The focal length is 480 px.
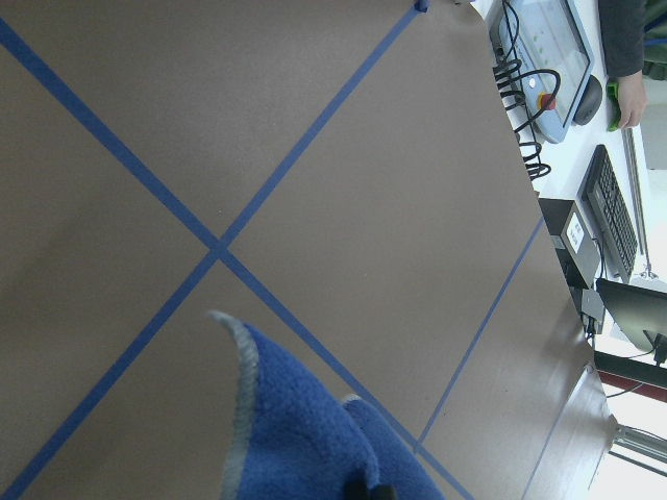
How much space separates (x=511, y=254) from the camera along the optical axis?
706 mm

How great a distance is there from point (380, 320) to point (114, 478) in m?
0.288

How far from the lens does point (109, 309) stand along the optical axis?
0.327 metres

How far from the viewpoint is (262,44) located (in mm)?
375

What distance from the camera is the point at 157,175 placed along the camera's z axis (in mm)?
335

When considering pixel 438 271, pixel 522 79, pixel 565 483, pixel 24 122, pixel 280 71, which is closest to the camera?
pixel 24 122

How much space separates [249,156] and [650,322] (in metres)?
0.929

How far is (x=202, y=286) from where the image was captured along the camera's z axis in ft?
1.221

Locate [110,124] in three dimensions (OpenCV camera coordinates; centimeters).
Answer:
(-14.3, -8.2, 31.0)

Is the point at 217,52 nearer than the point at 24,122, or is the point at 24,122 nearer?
the point at 24,122

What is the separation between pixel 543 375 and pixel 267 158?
27.26 inches

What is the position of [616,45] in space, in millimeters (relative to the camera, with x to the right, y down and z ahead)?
(616, -453, 1053)

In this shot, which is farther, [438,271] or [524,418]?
[524,418]

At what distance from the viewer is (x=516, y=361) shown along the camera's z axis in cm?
77.1

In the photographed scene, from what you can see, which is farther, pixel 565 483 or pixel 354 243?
pixel 565 483

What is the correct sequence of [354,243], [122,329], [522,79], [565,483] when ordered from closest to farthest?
[122,329]
[354,243]
[522,79]
[565,483]

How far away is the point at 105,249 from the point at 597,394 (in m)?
1.114

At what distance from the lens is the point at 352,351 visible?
501 millimetres

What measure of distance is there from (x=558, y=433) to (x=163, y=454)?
83.9 centimetres

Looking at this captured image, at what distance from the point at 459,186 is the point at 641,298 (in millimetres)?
545

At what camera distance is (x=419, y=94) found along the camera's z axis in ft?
1.680

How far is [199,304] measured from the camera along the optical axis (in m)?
0.372

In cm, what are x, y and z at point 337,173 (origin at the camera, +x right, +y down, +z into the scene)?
(0.3, -7.4, 44.9)
